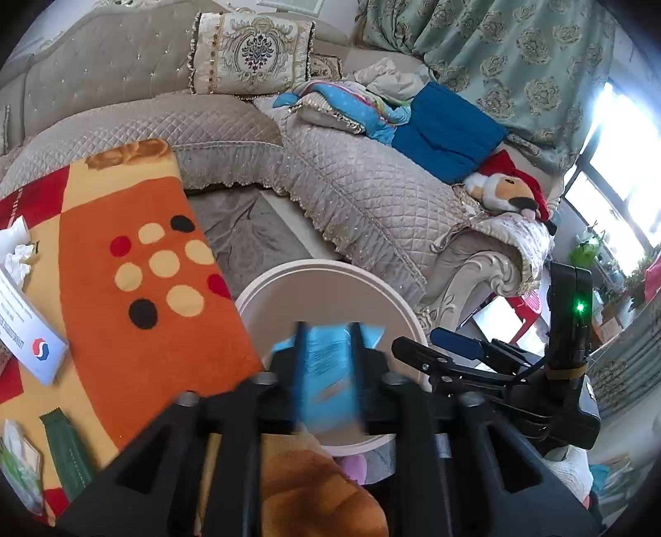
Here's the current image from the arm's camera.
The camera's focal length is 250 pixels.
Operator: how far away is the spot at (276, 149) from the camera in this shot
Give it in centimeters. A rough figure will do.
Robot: 101 centimeters.
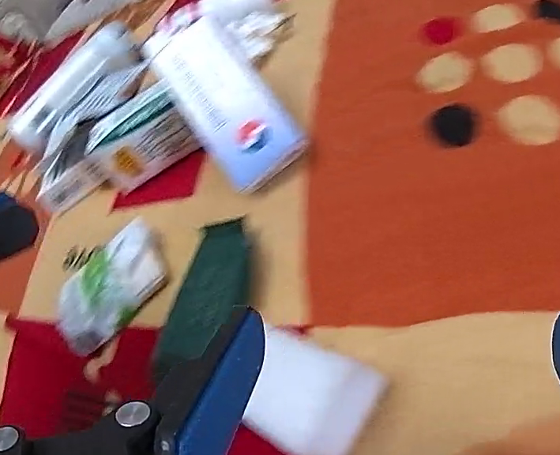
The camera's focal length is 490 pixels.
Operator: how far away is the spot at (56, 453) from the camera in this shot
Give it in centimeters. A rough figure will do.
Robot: 8 centimeters.
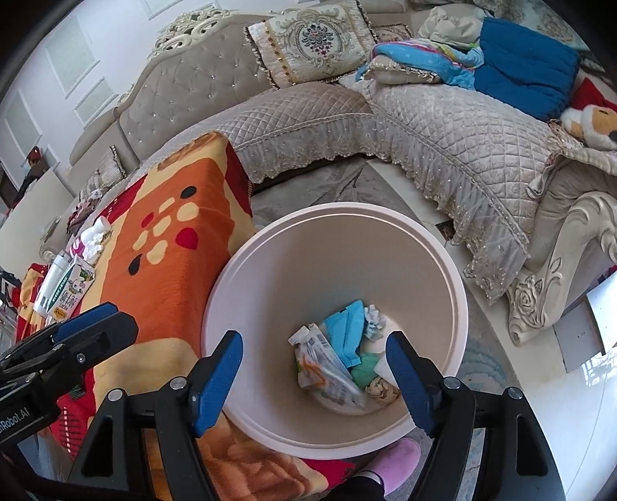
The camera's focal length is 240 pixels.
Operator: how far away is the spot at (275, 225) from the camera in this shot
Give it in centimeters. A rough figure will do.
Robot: 28 centimeters.
